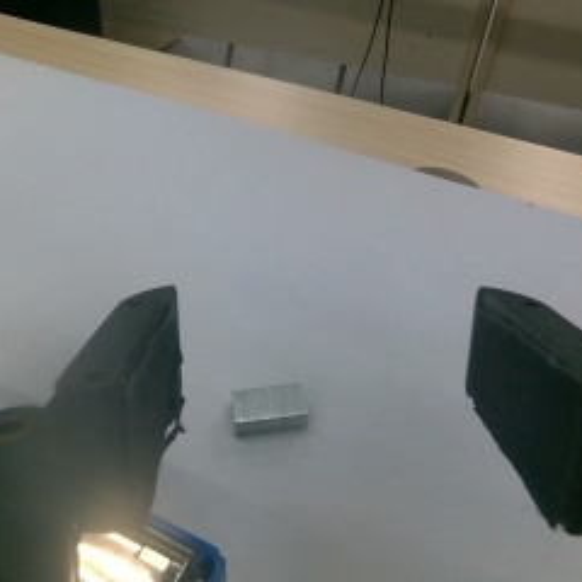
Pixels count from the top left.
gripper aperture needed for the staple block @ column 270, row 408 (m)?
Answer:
Roughly 0.015 m.
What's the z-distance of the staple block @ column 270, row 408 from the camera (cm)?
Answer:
Somewhere near 17.1 cm.
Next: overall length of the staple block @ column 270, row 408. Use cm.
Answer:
Around 2.4 cm long.
